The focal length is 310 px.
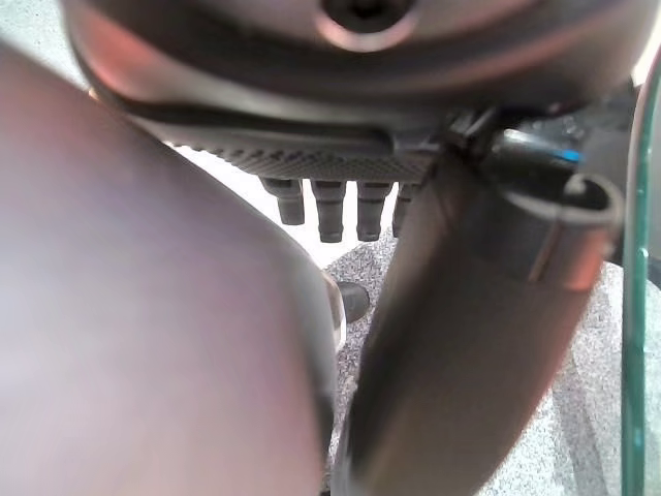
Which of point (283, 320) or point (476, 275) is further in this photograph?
point (283, 320)

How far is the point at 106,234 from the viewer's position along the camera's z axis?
0.051m

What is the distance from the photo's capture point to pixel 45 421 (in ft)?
0.134

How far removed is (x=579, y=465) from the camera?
0.500 m

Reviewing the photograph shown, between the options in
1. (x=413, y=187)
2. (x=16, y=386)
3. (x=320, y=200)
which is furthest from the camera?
(x=320, y=200)

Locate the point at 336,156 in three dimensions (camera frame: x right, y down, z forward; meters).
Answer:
(-0.002, -0.022, 0.067)

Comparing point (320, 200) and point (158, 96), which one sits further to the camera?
point (320, 200)

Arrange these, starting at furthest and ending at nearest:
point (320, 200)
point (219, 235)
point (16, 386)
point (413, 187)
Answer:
point (320, 200), point (413, 187), point (219, 235), point (16, 386)

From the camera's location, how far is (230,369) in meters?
0.062

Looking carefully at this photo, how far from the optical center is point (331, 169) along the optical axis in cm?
7.5

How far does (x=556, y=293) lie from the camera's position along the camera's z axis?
48 millimetres

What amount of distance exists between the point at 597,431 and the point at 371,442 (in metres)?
0.653

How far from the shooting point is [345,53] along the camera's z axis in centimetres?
4.5

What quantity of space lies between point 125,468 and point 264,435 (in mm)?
23

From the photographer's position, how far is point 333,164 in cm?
7.2

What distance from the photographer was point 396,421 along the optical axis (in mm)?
60

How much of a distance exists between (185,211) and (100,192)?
14 mm

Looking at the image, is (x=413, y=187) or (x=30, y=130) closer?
(x=30, y=130)

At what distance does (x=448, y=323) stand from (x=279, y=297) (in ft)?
0.139

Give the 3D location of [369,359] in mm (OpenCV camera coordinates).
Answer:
(5, 20, 66)

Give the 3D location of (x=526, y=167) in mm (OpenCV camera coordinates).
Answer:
(29, -15, 51)
